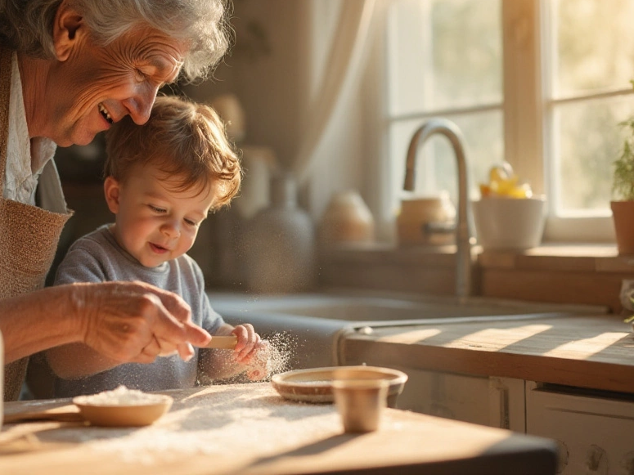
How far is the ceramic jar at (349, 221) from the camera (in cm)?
309.0
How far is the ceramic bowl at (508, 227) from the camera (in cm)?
243.2
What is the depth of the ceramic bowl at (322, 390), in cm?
125.3
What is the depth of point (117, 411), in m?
1.086
